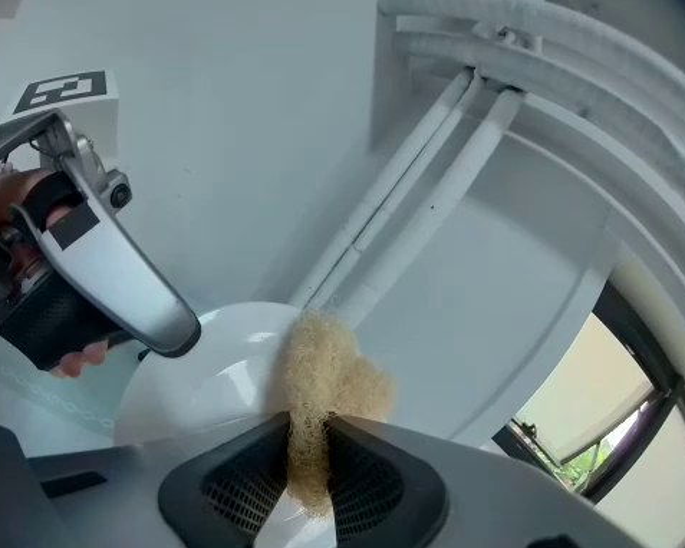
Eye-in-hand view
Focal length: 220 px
camera to the scrubber at (320, 385) longer than camera to the point at (336, 200)?

no

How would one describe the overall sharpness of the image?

Somewhat soft, with wide-angle distortion

what depth is the point at (227, 498) at
(in inches)

1.6

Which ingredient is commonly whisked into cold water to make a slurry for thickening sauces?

Cornstarch

Can you tell if the point at (198, 406) is more than 2 inches away from the camera?

yes

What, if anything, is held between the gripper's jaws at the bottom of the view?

The gripper is holding a tan, fibrous, mesh-like object.

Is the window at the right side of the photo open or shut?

The window appears to be partly open.

If I'm looking through this camera, how far away is the point at (399, 129) in inches?

40.0

